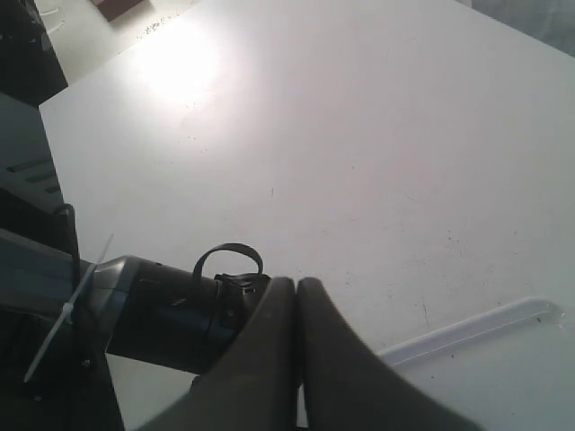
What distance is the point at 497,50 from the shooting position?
682 millimetres

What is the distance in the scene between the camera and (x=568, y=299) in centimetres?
45.4

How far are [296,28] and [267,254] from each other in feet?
1.630

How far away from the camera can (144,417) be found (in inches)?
20.14

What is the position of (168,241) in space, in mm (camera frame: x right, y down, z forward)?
(-173, 68, 652)

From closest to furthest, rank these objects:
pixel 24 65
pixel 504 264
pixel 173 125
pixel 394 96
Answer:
1. pixel 504 264
2. pixel 394 96
3. pixel 173 125
4. pixel 24 65

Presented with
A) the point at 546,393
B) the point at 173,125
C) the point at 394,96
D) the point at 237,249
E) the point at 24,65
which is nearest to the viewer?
the point at 546,393

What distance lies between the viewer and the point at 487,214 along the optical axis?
53.3cm

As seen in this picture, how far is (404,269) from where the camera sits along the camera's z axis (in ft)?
1.714

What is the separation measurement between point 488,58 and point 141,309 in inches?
24.54

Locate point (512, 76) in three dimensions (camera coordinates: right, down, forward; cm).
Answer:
(32.6, -17.2, 64.3)

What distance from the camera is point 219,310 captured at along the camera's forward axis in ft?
1.042

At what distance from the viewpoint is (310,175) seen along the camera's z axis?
0.648 meters

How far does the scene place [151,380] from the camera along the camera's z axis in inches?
21.09

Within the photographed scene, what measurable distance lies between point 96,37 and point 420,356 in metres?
1.041

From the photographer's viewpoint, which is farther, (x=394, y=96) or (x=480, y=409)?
(x=394, y=96)

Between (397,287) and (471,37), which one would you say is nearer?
(397,287)

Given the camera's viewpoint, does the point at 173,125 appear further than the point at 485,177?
Yes

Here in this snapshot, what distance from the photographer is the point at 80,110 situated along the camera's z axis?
92.4cm

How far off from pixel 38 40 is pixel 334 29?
1.211m

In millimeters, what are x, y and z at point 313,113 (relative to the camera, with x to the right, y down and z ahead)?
(44, -134, 720)

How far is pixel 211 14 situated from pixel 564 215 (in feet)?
2.651

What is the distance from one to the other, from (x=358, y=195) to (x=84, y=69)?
758 millimetres
